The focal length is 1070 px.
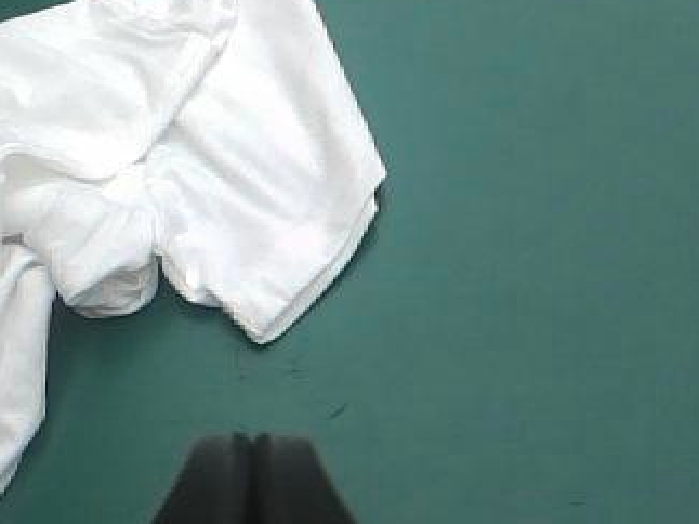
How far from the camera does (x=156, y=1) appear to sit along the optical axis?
0.48 metres

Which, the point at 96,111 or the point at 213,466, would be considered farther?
the point at 96,111

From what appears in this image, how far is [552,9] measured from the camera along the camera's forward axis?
19.17 inches

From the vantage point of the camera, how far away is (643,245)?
0.43m

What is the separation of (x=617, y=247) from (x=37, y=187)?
0.23 metres

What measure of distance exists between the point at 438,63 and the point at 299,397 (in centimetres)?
16.5

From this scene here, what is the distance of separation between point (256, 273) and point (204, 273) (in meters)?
0.02

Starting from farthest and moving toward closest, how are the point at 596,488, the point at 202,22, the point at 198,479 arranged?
the point at 202,22, the point at 596,488, the point at 198,479

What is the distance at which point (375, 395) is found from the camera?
40.7 centimetres

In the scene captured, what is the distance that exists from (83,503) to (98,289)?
79 millimetres

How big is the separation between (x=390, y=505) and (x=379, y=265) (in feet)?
0.31

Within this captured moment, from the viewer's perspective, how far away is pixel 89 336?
1.362 ft

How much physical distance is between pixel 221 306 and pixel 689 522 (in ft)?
0.59

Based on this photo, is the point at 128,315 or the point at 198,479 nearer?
the point at 198,479

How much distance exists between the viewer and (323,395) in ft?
1.33

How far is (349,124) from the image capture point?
448mm

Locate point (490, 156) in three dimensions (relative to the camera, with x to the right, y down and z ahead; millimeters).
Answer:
(58, -44, 453)

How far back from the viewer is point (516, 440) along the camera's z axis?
40.0 centimetres

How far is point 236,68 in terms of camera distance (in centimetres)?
46.6

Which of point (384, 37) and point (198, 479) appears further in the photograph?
point (384, 37)

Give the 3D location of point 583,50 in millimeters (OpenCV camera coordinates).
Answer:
(101, -92, 477)

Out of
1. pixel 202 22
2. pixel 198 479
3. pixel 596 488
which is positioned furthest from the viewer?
pixel 202 22

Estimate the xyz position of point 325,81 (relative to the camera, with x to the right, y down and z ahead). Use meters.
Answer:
(-0.010, -0.078, 0.460)
